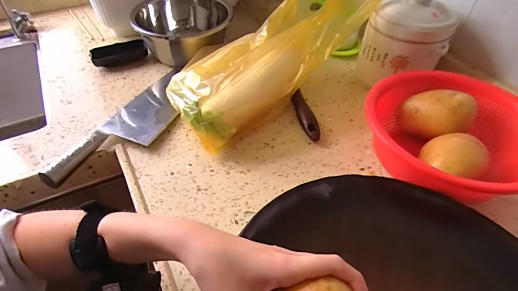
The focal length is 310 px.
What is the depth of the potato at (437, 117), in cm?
45.9
